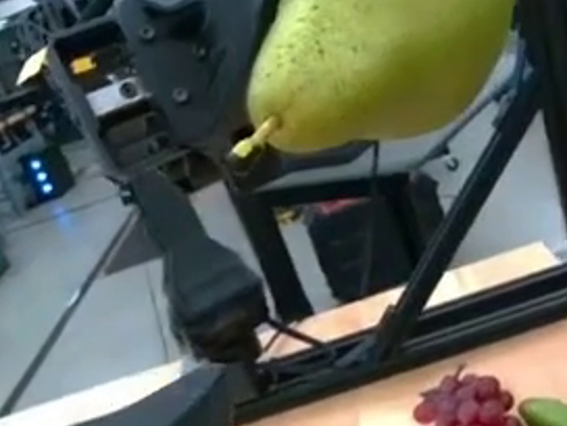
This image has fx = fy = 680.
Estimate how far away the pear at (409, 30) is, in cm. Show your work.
Actual span ≈ 6.9 cm
Opposite edges: (269, 30), (507, 30)
Apparent span = 507 − 269 = 238 px
Distance = focal length × actual span / apparent span = 680 × 6.9 / 238 = 19.7 cm
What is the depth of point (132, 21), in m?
0.242
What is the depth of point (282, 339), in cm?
77.4
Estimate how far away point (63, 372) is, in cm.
308.5
